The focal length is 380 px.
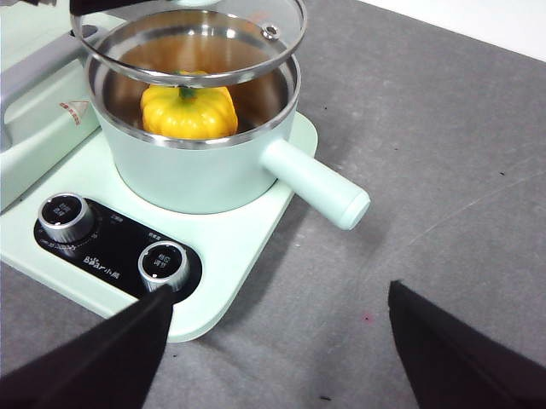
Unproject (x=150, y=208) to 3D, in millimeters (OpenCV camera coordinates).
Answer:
(-106, 4, 316)

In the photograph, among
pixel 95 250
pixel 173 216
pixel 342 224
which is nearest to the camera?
pixel 342 224

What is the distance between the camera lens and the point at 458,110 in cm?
52.2

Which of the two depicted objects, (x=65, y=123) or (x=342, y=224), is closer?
(x=342, y=224)

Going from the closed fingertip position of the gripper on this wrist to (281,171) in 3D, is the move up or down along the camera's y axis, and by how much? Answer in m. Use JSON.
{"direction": "up", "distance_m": 0.053}

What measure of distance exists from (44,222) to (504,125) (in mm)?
535

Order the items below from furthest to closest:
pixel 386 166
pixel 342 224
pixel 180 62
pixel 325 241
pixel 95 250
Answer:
pixel 386 166, pixel 325 241, pixel 180 62, pixel 95 250, pixel 342 224

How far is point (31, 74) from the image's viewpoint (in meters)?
0.29

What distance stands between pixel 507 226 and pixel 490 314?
111 mm

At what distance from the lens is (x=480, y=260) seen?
38.6cm

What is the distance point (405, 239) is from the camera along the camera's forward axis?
39.2 centimetres

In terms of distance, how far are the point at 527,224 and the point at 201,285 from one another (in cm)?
35.5

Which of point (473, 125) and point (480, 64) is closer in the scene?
point (473, 125)

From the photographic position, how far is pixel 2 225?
0.952 feet

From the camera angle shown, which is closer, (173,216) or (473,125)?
(173,216)

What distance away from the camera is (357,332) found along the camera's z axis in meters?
0.33

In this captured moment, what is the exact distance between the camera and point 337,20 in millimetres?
624

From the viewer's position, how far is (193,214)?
0.32 m

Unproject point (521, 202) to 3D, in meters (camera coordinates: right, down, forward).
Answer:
(0.273, -0.001, 0.437)

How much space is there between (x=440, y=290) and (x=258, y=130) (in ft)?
0.77

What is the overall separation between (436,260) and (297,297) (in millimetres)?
146

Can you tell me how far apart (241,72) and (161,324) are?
0.20m

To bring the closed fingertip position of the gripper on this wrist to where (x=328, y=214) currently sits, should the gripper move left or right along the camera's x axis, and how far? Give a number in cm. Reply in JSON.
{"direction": "right", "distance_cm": 3.3}

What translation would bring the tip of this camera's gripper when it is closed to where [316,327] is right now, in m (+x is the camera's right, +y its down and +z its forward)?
(0.030, 0.077, 0.206)

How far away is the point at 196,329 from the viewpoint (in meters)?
0.26

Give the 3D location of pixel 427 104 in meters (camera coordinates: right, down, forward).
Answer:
(0.200, -0.134, 0.523)

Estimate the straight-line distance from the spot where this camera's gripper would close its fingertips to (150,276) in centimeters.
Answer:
16.5
